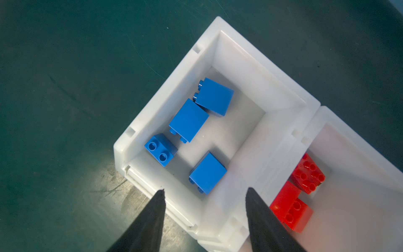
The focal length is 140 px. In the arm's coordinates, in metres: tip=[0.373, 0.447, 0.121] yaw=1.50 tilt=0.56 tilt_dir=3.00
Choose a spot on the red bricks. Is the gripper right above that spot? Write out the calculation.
Red bricks: at (307, 174)
Where the gripper would land: (197, 167)
Error right in the picture ≈ 0.139 m
Error up in the picture ≈ -0.010 m
Picture right, in the arm's axes = (cos(yaw), sin(yaw)) = (cos(1.50), sin(1.50)) = (0.071, 0.997)
Picture up, in the arm's axes = (-sin(yaw), cos(yaw)) = (-0.997, 0.071)
Move = error right × picture right + error up × picture up = 0.139 × (0.071, 0.997) + (-0.010) × (-0.997, 0.071) = (0.020, 0.138) m
Target = tip + move = (0.373, 0.447) + (0.020, 0.138) = (0.393, 0.585) m
Distance to move = √(0.020² + 0.138²) = 0.139 m
Lined up (within 0.02 m)? 0.139 ≥ 0.02, so no
